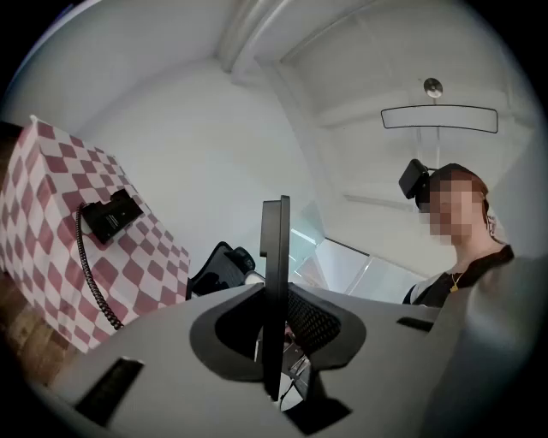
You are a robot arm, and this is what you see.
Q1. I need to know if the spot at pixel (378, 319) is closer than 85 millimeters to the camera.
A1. Yes.

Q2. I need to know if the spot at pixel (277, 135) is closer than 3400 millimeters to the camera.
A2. Yes.

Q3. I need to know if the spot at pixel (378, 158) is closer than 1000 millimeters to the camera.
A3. No.

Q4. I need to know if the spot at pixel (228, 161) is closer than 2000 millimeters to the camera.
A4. Yes.

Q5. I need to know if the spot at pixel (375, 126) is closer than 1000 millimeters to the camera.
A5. No.

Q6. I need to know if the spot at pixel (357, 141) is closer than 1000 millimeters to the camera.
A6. No.

